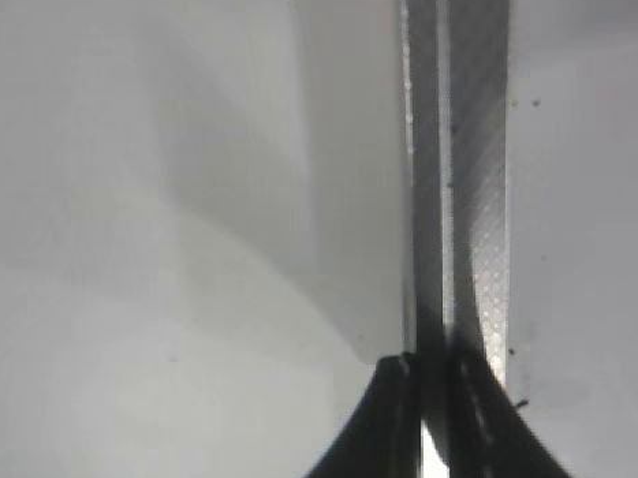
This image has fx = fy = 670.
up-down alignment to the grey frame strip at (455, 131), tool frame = Up 5 cm
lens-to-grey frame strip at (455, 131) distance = 11 cm
